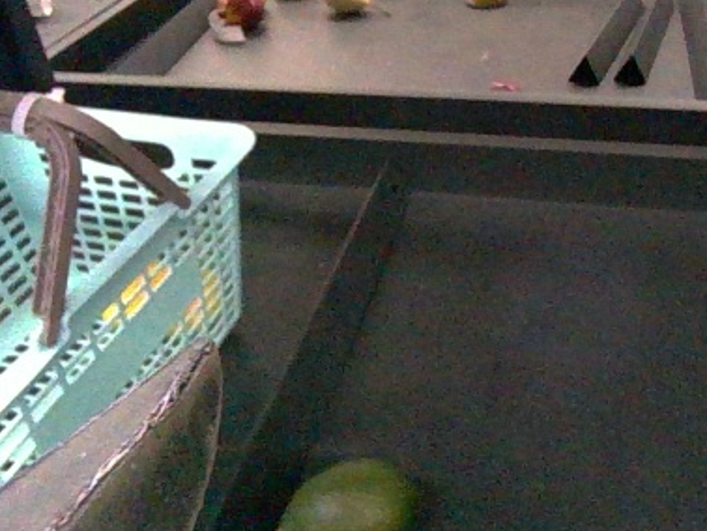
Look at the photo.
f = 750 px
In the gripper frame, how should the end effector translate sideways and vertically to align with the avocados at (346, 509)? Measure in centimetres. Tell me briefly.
You'd move 8.6 cm left and 34.7 cm down.
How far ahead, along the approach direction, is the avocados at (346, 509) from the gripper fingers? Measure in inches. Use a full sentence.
The remaining forward travel before the fingers are even with the avocados at (346, 509) is 9.6 in.
